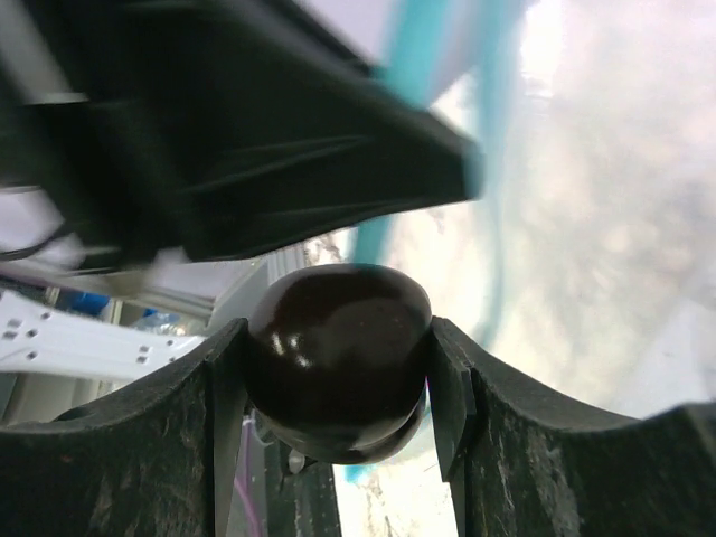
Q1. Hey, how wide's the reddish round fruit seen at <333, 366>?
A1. about 50 millimetres

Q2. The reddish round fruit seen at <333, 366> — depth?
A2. about 114 millimetres

